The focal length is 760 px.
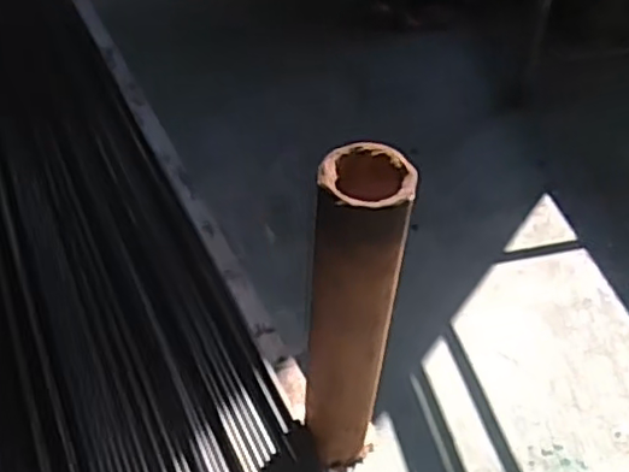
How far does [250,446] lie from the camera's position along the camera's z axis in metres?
1.014

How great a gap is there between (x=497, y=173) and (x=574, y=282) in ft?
1.654

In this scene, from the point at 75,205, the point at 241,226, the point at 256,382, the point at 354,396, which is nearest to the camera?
the point at 354,396

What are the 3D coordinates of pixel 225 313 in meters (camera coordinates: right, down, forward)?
(-0.136, 0.120, 1.184)

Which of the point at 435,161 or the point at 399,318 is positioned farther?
the point at 435,161

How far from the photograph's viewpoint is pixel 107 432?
105.6 cm

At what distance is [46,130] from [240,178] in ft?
3.082

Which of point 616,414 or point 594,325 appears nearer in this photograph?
point 616,414

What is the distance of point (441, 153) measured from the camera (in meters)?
2.559

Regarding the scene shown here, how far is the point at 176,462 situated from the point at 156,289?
0.307m

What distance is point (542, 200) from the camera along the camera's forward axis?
2.400 meters

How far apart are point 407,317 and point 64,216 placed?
0.917 metres

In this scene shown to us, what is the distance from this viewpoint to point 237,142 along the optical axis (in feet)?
8.799

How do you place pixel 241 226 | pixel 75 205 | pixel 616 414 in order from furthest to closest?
pixel 241 226
pixel 616 414
pixel 75 205

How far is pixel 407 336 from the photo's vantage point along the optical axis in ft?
6.280

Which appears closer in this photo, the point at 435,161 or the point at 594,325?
the point at 594,325

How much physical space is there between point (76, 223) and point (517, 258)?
4.201 ft

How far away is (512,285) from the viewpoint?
6.809 feet

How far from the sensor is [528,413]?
1.760m

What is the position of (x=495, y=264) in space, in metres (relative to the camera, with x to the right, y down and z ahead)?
(0.519, 0.081, 2.131)

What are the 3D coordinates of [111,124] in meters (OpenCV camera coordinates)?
(-0.408, -0.225, 1.567)

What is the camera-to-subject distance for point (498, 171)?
8.017 ft

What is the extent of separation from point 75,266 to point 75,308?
0.310 feet
